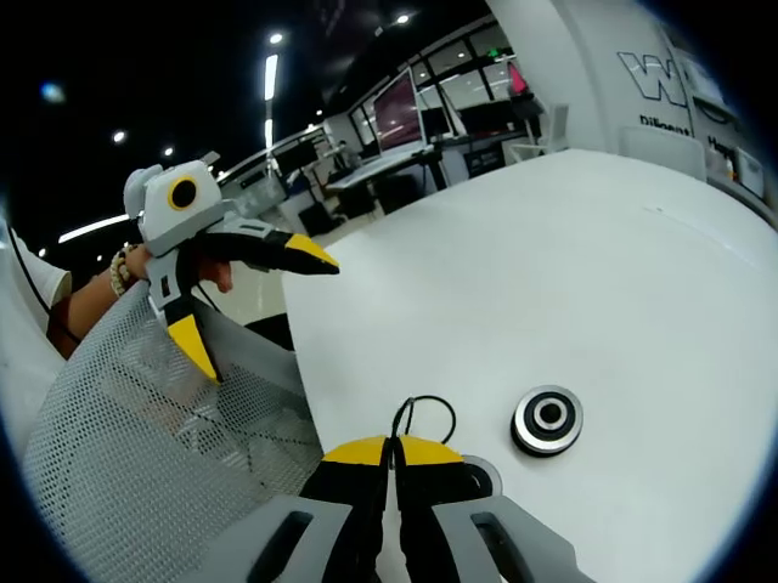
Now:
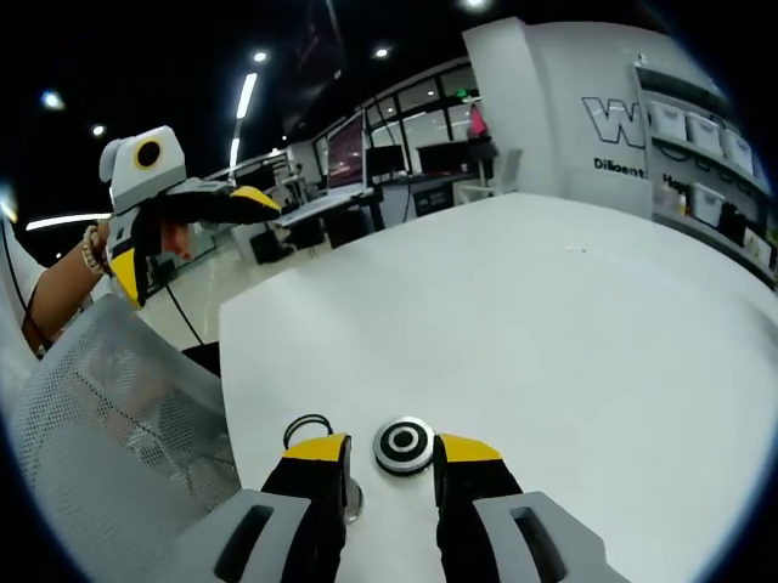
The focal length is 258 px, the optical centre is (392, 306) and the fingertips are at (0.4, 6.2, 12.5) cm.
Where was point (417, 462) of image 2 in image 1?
[566, 437]
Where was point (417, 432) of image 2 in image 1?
[565, 405]
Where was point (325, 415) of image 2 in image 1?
[433, 393]
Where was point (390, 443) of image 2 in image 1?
[536, 417]
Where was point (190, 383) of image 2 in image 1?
[256, 360]
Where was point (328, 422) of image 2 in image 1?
[441, 398]
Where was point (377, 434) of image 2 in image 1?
[518, 406]
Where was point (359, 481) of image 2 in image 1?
[490, 461]
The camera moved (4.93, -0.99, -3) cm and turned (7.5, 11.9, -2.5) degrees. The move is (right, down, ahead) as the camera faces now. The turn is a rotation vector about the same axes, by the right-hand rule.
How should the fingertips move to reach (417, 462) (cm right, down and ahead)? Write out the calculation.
In image 1: (566, 437)
Lens distortion: too large to triangulate
Estimated depth ~ 13.4 cm
Right of the camera ~ 1.5 cm
Down from the camera ~ 9.4 cm
From the fingertips = (right, down, depth) - fingertips = (1.5, 9.4, 13.4) - (0.4, 6.2, 12.5) = (1.1, 3.2, 0.9) cm
Would closing now pinch that exact spot? no
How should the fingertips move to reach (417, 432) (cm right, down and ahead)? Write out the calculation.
In image 1: (565, 405)
Lens distortion: too large to triangulate
Estimated depth ~ 15.0 cm
Right of the camera ~ 1.6 cm
Down from the camera ~ 8.1 cm
From the fingertips = (right, down, depth) - fingertips = (1.6, 8.1, 15.0) - (0.4, 6.2, 12.5) = (1.2, 1.9, 2.5) cm
Would closing now pinch that exact spot? no
